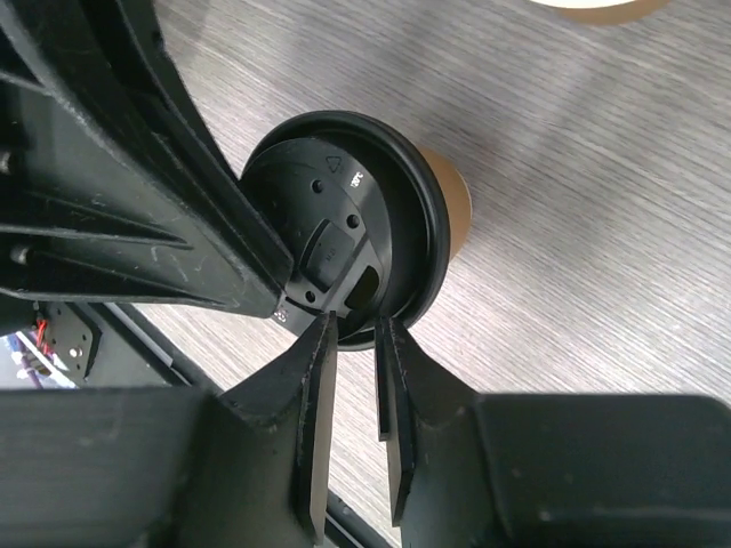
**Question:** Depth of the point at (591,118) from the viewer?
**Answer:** around 19 centimetres

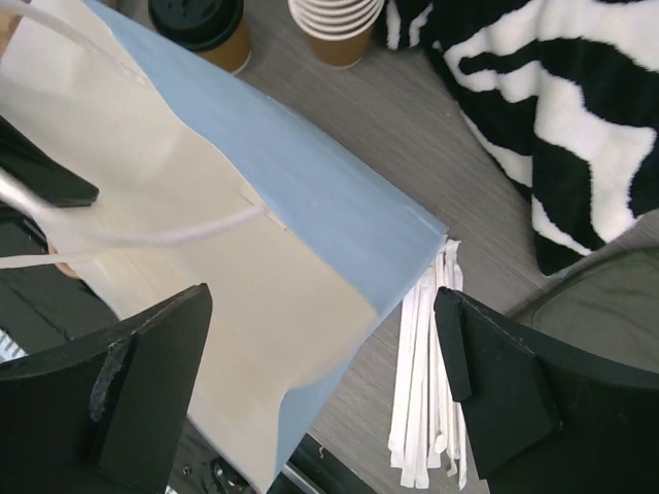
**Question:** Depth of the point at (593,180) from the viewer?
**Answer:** around 35 centimetres

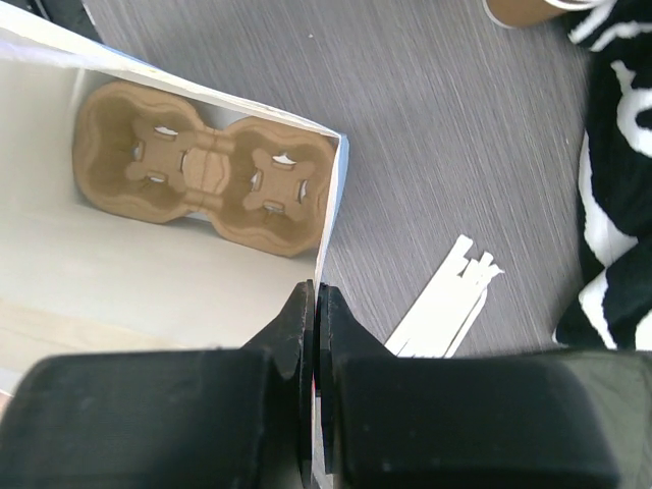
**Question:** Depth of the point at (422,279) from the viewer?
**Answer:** around 41 centimetres

